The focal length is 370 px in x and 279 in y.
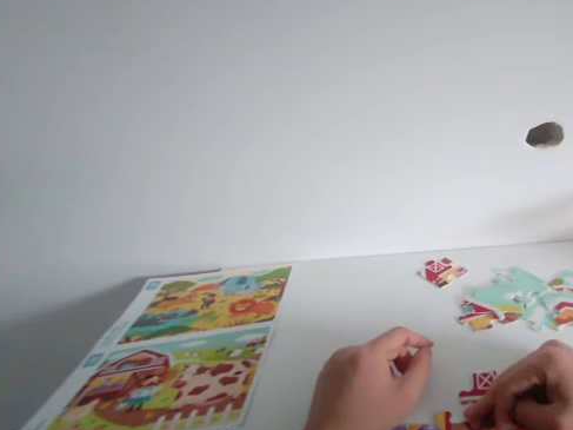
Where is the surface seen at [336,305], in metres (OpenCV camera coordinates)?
(0.055, 0.139, 0.460)

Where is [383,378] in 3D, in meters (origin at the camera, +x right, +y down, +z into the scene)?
(0.070, 0.166, 0.293)

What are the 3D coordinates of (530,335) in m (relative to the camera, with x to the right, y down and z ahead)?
(0.225, 0.166, 0.318)

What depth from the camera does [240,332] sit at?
0.465m

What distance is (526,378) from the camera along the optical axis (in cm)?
24.0

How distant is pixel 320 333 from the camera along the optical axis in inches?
16.65

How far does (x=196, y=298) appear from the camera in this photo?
0.546 m

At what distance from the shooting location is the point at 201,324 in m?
0.495

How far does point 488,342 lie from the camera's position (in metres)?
0.335

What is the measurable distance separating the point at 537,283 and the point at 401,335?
189 mm

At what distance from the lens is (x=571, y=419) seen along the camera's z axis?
203mm

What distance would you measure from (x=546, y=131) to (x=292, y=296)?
0.395m

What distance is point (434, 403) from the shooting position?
0.998 feet

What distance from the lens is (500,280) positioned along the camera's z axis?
395 millimetres
